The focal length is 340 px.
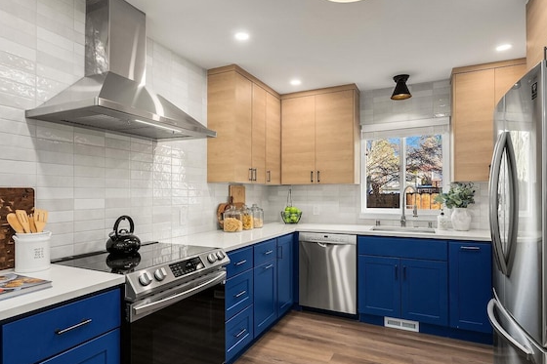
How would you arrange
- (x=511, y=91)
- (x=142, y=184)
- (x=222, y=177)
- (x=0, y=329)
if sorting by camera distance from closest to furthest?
1. (x=0, y=329)
2. (x=511, y=91)
3. (x=142, y=184)
4. (x=222, y=177)

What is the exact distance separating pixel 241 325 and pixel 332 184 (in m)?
2.21

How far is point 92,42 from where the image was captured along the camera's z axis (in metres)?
2.19

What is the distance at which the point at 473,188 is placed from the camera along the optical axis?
3.63m

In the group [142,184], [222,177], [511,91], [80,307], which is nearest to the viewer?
[80,307]

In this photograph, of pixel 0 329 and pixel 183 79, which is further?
pixel 183 79

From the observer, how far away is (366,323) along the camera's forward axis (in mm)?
3476

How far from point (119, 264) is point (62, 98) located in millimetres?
990

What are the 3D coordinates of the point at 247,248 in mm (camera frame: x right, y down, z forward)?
(-209, 534, 2758)

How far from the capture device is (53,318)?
1.32 metres

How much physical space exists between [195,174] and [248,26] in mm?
1401

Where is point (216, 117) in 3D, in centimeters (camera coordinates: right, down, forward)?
(-56, -64, 337)

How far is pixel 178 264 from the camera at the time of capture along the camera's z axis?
6.48 ft

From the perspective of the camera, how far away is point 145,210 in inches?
105

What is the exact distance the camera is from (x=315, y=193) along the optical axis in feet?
14.5

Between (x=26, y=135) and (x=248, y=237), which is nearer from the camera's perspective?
(x=26, y=135)

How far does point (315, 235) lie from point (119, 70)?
7.93 feet

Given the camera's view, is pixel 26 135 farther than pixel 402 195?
No

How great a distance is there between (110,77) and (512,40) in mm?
3036

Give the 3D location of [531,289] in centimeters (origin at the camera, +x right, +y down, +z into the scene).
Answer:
(107, 44, 145)

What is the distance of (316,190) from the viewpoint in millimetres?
4409

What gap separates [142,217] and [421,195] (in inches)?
119

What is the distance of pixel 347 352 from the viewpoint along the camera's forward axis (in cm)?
284
